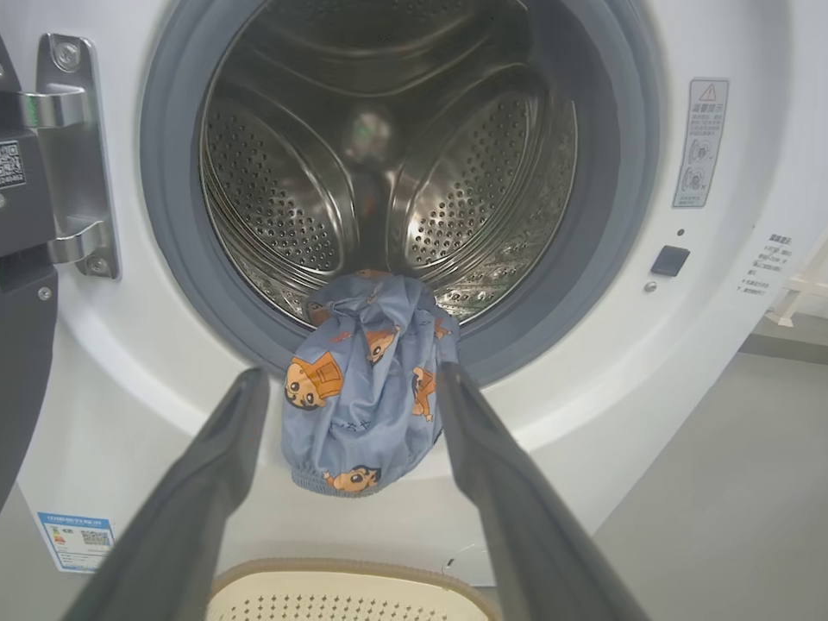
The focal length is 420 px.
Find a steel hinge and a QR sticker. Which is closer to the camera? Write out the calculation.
Steel hinge: at (71, 156), depth ≈ 22.0 cm
QR sticker: at (6, 164), depth ≈ 18.0 cm
Comparison: 18.0 < 22.0
Closer to the camera: QR sticker
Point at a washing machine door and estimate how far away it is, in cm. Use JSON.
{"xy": [14, 361], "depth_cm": 21.1}
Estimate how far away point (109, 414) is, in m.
0.310
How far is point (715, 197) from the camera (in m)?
0.270
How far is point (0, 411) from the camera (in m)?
0.210
